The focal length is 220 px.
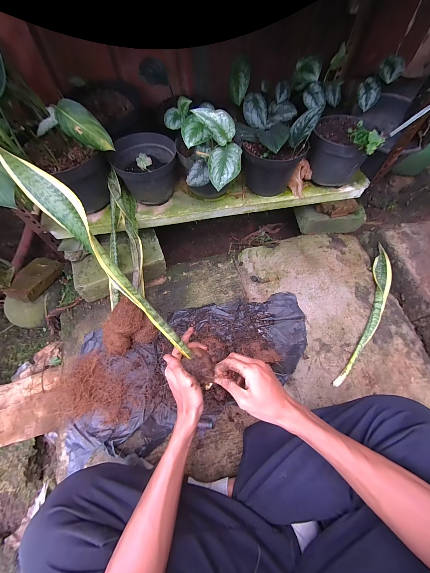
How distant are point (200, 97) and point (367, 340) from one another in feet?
3.371

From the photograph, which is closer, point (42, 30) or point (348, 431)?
point (348, 431)

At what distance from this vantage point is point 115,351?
559mm

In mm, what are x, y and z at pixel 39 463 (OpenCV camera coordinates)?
(-436, 439, 543)

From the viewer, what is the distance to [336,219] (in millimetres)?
749

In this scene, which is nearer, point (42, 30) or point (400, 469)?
point (400, 469)

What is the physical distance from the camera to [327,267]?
73.4cm

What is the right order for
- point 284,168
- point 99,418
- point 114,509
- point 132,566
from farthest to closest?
point 284,168, point 99,418, point 114,509, point 132,566

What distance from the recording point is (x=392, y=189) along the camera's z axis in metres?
0.980

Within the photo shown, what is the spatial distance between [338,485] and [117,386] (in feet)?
1.561

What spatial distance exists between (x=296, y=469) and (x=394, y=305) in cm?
58.2

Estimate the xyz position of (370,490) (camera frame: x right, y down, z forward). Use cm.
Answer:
(19.1, 25.1, 26.9)

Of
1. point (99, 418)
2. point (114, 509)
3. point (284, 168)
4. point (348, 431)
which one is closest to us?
point (114, 509)

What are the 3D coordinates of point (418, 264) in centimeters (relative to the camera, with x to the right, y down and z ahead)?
(70.1, -7.4, 75.1)

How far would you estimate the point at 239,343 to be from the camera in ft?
1.954

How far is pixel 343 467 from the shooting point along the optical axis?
0.283 m

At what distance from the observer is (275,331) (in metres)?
0.634

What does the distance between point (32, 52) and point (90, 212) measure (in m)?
0.517

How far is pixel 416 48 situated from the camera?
33.20 inches

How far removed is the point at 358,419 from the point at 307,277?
0.444 metres

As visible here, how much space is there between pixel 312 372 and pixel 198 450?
0.341 m

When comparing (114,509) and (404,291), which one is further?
(404,291)

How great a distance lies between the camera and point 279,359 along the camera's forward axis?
0.559m
